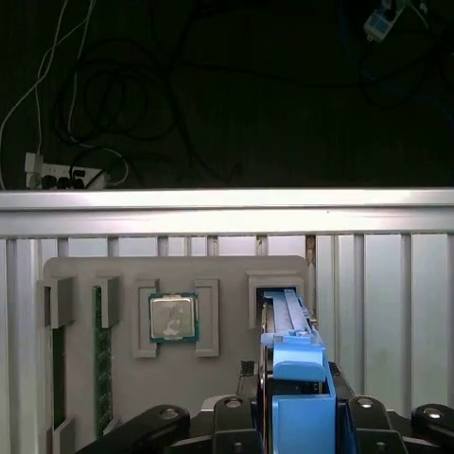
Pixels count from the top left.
Suppose one were moved onto the camera's line of sight to the other, both keeping their distances. Which of the square silver processor chip at (173, 317) or the disk would be blocked?
a. the square silver processor chip
b. the disk
=> a
If the square silver processor chip at (173, 317) were exchanged with the disk, would the square silver processor chip at (173, 317) have to travel leftward in the camera's view?
a. no
b. yes
=> a
Suppose the disk is centered in the frame; which way should the camera turn to center the square silver processor chip at (173, 317) instead, right or left?
a. left
b. right
=> a
